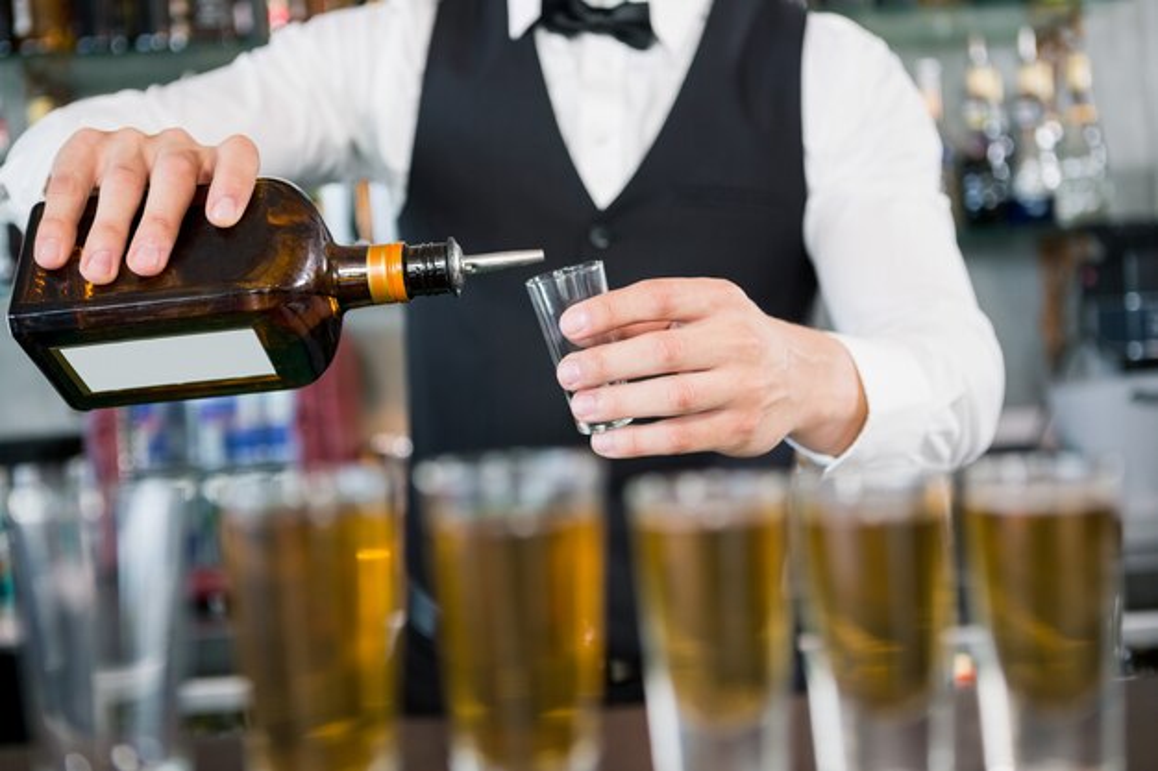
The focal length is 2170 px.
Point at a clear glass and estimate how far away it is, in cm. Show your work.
Pixel: (554, 307)
Edges: (559, 269), (591, 433)
Size in pixels = sqrt((591 - 559)^2 + (433 - 269)^2) = 167 px
Actual size ≈ 8.8 cm
Depth = focal length * actual size / size in pixels = 2170 * 8.8 / 167 = 114.3 cm
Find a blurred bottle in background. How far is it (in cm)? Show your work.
Pixel: (1034, 135)
Edges: (1031, 28), (1034, 222)
Size in pixels = sqrt((1034 - 1031)^2 + (222 - 28)^2) = 194 px
Actual size ≈ 22.7 cm
Depth = focal length * actual size / size in pixels = 2170 * 22.7 / 194 = 253.9 cm
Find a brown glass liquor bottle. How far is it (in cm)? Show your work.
Pixel: (222, 305)
Edges: (19, 342), (537, 250)
Size in pixels = sqrt((537 - 19)^2 + (342 - 250)^2) = 526 px
Actual size ≈ 28.4 cm
Depth = focal length * actual size / size in pixels = 2170 * 28.4 / 526 = 117.2 cm
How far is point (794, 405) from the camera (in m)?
1.283
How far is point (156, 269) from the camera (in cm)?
114.3
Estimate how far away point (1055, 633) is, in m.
0.872
